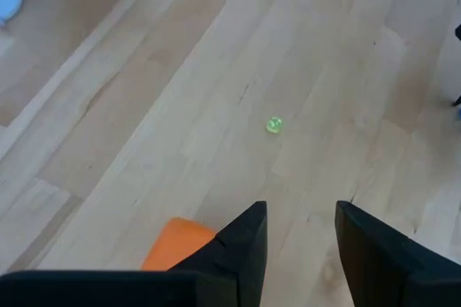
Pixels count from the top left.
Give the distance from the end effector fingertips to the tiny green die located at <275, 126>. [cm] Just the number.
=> 22
